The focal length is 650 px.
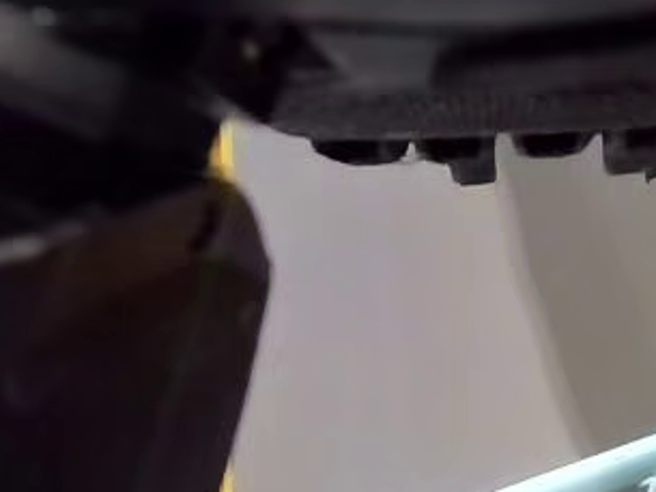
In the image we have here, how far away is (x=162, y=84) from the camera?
59 millimetres

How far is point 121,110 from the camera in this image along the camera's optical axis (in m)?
0.057

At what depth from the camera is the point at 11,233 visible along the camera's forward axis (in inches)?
1.75

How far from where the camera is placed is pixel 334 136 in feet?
0.268

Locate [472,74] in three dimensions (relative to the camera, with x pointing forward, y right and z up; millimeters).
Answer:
(62, 14, 16)

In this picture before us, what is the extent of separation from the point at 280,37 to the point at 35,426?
3.5cm

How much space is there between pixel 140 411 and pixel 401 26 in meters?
0.037

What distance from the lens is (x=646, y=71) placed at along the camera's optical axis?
0.059m

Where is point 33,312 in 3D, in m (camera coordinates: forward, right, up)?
(0.044, -0.018, -0.004)

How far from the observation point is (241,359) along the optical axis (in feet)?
0.209

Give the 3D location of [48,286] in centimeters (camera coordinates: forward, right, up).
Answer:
(4.5, -1.7, -0.3)

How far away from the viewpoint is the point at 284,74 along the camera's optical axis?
0.063 m

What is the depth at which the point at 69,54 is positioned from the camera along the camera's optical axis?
0.185 ft

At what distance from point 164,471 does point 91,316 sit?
1.7 cm

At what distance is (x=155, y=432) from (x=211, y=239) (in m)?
0.016

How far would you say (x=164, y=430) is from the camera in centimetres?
5.6

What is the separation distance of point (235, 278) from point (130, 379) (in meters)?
0.013
